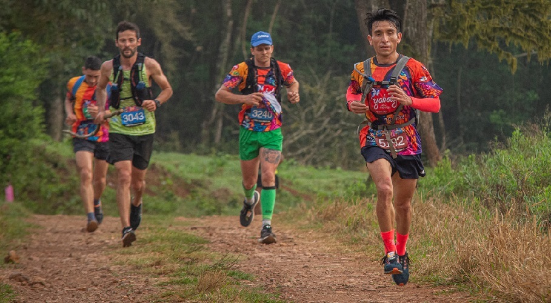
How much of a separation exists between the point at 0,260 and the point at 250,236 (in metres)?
3.91

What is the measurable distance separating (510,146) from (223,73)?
38.6m

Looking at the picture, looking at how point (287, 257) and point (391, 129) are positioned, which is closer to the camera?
point (391, 129)

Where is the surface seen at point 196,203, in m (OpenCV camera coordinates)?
(-1.73, 1.14, 33.74)

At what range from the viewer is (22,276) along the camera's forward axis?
13.2 meters

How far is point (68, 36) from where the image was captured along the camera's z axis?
3741 centimetres

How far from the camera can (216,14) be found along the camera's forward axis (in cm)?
6280

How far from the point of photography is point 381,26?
12063 mm

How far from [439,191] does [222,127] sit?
4510 centimetres

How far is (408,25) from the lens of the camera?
79.4ft

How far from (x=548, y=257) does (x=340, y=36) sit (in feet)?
181

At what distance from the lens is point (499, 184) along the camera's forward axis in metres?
16.9

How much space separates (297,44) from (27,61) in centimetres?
3870

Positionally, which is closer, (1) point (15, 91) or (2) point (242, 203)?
(1) point (15, 91)

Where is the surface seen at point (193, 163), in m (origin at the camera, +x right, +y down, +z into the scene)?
(-2.19, 0.33, 41.15)

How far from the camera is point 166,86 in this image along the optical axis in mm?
18223

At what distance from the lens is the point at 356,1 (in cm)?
2505

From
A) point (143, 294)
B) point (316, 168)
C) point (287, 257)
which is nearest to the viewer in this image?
point (143, 294)

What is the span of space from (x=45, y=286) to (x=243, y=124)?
5.40 metres

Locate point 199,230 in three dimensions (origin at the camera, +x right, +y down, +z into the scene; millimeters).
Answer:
(-1029, 1075, 20887)

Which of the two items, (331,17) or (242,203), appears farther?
(331,17)

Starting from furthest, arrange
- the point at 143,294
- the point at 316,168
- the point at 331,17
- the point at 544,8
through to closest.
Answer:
1. the point at 331,17
2. the point at 316,168
3. the point at 544,8
4. the point at 143,294

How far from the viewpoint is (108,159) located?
18.3 metres
